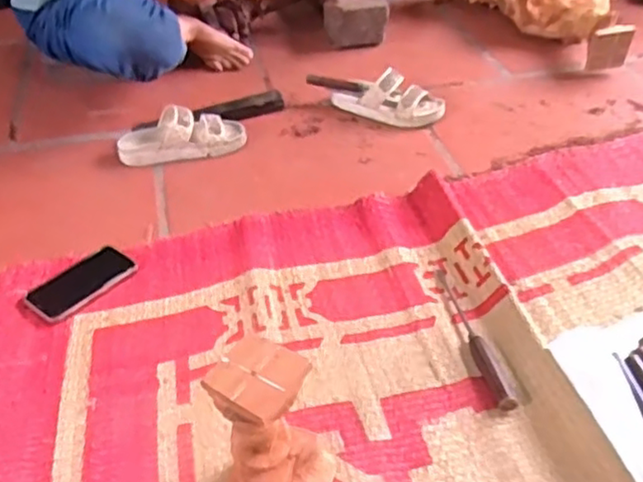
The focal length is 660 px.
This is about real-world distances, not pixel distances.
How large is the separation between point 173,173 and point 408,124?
1.436ft

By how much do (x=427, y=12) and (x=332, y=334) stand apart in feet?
3.321

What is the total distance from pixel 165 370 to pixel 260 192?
1.252 ft

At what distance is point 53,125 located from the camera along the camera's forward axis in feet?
4.147

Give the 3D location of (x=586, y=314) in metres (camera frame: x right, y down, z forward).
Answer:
(0.355, 0.099, 0.879)

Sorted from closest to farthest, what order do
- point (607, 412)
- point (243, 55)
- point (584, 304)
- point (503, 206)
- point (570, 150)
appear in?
point (607, 412)
point (584, 304)
point (503, 206)
point (570, 150)
point (243, 55)

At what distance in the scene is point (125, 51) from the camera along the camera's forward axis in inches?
42.04

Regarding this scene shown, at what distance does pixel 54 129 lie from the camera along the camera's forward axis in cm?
126.0

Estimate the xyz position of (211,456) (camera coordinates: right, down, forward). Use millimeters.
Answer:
(-123, 242, 742)

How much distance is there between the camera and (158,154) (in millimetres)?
1164

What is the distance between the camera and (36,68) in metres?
1.425

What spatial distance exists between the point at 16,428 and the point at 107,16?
0.668 metres

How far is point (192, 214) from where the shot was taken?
1063 mm

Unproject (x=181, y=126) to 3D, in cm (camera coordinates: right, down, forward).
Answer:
(-24.7, -20.1, 116.2)

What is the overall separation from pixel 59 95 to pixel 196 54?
292mm

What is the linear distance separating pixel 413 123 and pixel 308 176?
0.237m

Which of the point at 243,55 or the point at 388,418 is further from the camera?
the point at 243,55

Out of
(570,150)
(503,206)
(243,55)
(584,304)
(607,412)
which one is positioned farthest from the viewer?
(243,55)

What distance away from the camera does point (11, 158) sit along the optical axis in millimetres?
1178

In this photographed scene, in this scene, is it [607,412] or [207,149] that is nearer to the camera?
[607,412]

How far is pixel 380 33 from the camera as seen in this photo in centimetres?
145.5

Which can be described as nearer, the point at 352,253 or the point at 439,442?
the point at 439,442

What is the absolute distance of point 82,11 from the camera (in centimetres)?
116.7
